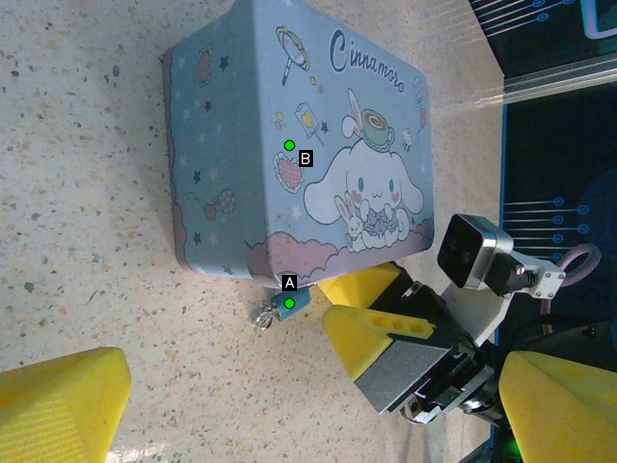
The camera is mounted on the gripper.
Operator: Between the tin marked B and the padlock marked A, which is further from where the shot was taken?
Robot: the padlock
